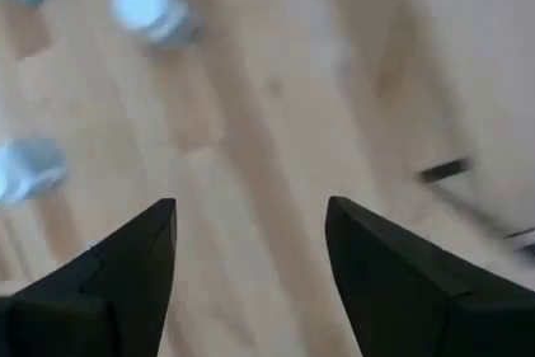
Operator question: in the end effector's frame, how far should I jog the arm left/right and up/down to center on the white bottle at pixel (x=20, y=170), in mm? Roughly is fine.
left 178 / down 90
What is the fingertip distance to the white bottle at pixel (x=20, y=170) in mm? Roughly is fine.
305
